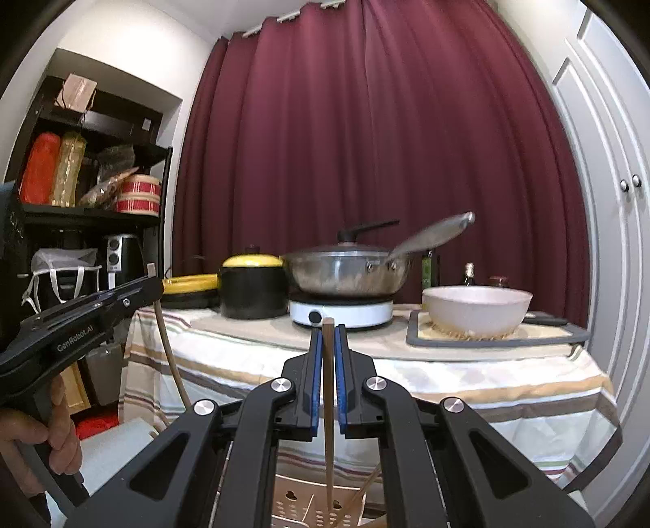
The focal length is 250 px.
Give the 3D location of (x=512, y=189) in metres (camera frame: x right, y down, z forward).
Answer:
(0.654, -0.301, 0.668)

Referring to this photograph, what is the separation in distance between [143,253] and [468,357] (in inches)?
50.67

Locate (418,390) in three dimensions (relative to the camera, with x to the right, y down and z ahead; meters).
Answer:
(0.136, 0.176, 0.328)

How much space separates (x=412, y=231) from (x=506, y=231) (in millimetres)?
349

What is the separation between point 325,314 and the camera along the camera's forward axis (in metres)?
0.494

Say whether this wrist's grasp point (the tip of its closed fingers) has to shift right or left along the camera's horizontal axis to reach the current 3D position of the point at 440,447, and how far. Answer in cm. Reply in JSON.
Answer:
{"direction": "right", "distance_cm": 3.4}

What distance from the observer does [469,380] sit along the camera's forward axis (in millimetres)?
313

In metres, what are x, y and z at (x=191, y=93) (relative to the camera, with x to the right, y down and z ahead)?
(-0.802, -1.061, 1.008)

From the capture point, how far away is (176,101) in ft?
3.173

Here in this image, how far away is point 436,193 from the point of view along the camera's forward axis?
78.2 cm

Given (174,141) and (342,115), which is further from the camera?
(174,141)

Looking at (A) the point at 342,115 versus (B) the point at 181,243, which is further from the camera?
(B) the point at 181,243

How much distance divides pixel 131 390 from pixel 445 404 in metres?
0.919

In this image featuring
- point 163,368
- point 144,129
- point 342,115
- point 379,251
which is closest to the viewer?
point 379,251

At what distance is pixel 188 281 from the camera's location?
694mm

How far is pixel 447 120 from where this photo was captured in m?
0.731

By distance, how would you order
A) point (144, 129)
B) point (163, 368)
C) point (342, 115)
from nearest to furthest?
point (163, 368), point (342, 115), point (144, 129)

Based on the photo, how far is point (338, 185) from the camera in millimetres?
918

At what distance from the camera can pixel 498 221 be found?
704mm

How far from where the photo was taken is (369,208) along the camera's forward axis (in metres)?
0.880

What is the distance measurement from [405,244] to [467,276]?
413 millimetres

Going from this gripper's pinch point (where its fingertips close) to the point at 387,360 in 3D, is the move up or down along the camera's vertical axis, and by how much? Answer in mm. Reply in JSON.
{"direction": "down", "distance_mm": 115}

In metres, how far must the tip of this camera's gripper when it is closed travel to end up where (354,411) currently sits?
0.060

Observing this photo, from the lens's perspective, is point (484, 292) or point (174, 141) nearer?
point (484, 292)

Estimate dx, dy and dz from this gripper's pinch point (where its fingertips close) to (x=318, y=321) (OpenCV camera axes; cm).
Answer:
(-2.0, 5.9, 36.4)

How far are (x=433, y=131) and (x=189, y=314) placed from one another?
1041 mm

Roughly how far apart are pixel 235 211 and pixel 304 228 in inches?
13.86
